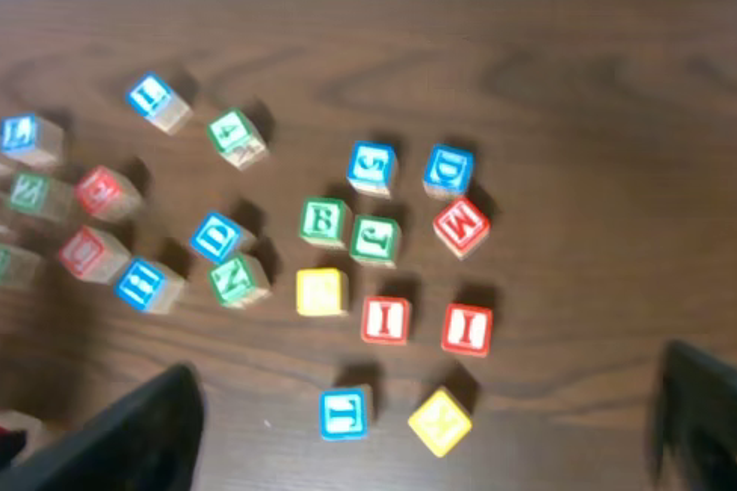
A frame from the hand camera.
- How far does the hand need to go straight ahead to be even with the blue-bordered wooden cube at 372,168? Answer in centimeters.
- 27.6 cm.
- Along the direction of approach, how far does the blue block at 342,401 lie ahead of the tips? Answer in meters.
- 0.177 m forward.
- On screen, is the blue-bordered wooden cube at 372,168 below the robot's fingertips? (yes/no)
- No.
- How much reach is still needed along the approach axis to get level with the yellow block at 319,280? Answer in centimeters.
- 22.8 cm along the approach axis.
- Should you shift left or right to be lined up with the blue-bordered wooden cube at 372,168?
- Left, that's it.
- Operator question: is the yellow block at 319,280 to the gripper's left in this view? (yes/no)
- yes
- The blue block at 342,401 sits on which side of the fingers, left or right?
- Hmm, left.
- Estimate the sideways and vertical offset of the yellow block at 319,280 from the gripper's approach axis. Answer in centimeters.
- Move 7.1 cm left and 11.6 cm down.
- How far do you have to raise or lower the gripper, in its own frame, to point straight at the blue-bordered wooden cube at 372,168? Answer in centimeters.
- It's 4.8 cm down in the gripper's frame.
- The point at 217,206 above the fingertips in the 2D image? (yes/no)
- Yes.
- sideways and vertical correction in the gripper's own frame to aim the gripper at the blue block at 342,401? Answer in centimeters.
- It's 5.2 cm left and 17.9 cm down.
